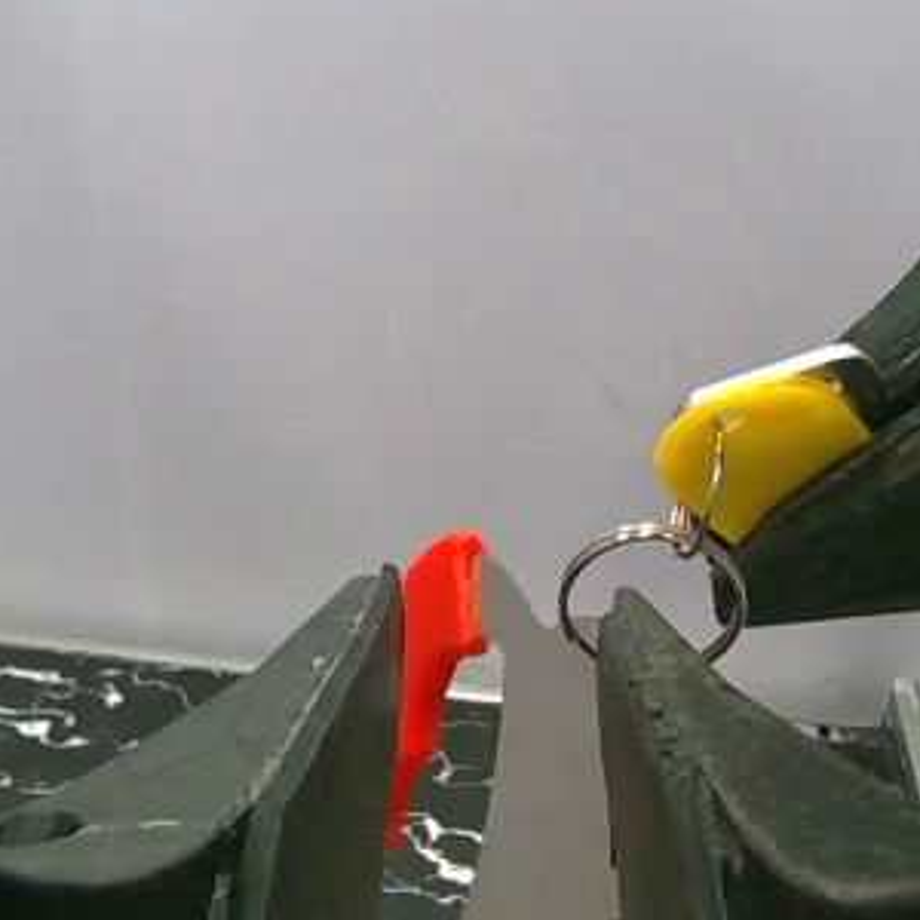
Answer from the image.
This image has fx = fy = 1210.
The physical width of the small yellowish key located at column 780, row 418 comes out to 2.2 centimetres.
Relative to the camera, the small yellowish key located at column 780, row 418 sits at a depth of 13.1 centimetres.
